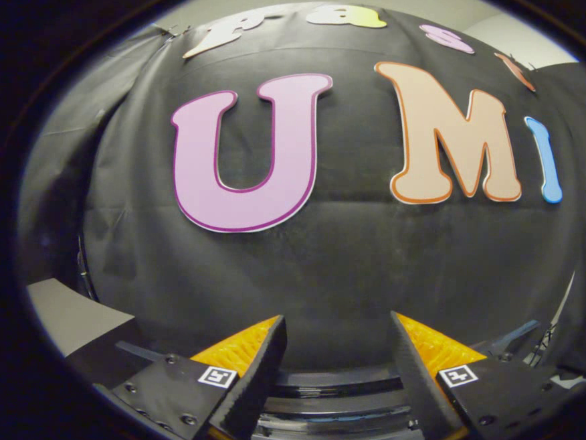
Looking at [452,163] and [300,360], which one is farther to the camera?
[300,360]

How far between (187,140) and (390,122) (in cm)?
35.2

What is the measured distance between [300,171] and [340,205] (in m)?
0.083

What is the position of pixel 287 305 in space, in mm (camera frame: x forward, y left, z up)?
(324, 13, -154)

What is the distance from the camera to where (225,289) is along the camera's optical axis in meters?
0.339

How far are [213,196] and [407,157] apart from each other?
312mm

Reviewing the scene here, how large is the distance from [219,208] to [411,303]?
0.356 meters

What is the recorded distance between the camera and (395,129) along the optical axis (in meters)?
0.297

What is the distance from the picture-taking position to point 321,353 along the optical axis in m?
0.316

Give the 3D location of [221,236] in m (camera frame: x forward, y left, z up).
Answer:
(0.337, 0.115, -0.027)

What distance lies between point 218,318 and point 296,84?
0.488 meters

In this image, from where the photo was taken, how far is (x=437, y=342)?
0.076m

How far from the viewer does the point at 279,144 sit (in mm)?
322

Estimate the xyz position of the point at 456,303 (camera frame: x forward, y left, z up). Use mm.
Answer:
(281, -283, -169)

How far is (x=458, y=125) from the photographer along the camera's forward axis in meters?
0.275

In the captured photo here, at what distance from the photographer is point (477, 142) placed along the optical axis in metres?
0.270

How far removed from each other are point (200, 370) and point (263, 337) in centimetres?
5.2

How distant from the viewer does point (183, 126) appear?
350mm

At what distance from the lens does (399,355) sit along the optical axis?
0.090 metres

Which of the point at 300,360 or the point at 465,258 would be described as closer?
the point at 465,258
